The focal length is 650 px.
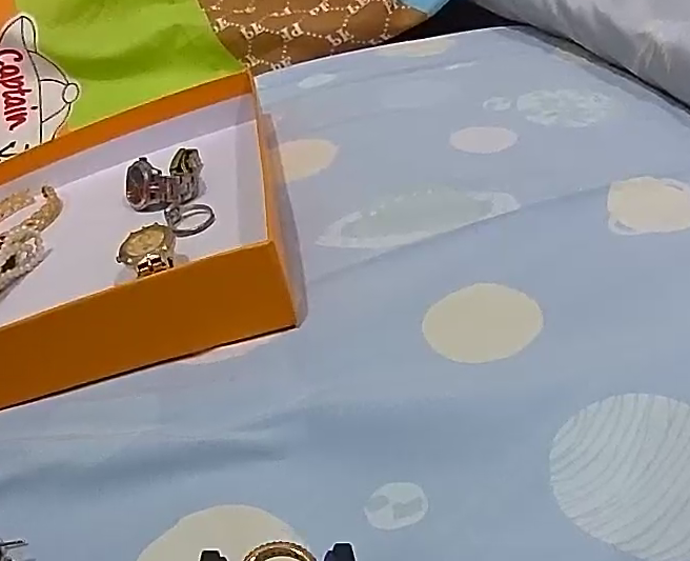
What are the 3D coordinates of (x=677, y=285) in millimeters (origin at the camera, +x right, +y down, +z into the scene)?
(103, -3, 185)

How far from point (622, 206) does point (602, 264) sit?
3.8 cm

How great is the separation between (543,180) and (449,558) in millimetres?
165

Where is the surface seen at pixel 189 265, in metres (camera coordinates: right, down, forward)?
(-0.045, -0.005, 0.188)

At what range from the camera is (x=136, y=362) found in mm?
204

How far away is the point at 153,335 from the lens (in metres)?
0.199

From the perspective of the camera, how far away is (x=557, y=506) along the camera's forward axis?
0.439ft

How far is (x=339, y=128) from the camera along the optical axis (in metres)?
0.333

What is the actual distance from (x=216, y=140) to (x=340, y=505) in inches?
10.24

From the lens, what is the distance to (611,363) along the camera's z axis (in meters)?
0.165

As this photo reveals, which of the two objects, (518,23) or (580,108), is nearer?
(580,108)

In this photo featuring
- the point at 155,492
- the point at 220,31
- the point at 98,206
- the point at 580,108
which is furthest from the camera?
the point at 220,31

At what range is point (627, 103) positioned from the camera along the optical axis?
297mm

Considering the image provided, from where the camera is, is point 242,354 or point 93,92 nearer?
point 242,354

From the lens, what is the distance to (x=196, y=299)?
0.639 feet

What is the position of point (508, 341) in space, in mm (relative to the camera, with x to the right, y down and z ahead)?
(46, 16, 180)

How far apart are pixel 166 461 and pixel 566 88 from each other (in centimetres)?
27.3

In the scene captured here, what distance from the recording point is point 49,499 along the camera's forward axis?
0.169 meters

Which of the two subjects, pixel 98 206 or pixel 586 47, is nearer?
pixel 98 206

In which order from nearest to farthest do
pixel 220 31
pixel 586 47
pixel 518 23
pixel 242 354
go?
pixel 242 354, pixel 586 47, pixel 518 23, pixel 220 31

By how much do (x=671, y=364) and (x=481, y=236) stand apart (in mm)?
86

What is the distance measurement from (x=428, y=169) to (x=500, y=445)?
0.150 metres

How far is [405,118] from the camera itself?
0.326 meters
